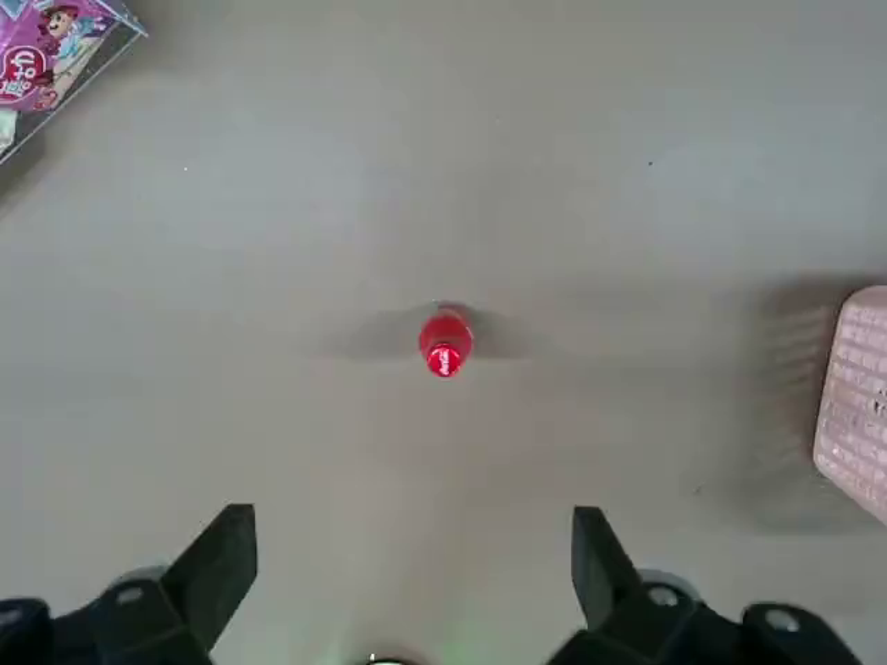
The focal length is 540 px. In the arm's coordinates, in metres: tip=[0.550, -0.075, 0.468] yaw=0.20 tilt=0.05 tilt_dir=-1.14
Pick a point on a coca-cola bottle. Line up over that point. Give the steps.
Coca-cola bottle: at (444, 342)
Spot straight below the gripper: (439, 327)
Error right in the picture ≈ 0.005 m
Error up in the picture ≈ -0.007 m
Picture right, in the arm's axes = (cos(yaw), sin(yaw)) = (cos(0.20), sin(0.20)) = (0.980, 0.199)
Picture up, in the arm's axes = (-sin(yaw), cos(yaw)) = (-0.199, 0.980)
Move = error right × picture right + error up × picture up = 0.005 × (0.980, 0.199) + (-0.007) × (-0.199, 0.980) = (0.006, -0.006) m
Target = tip + move = (0.550, -0.075) + (0.006, -0.006) = (0.556, -0.081) m
Distance to move = √(0.006² + (-0.006)²) = 0.008 m
Already lined up (within 0.02 m)? 0.008 < 0.02, so yes
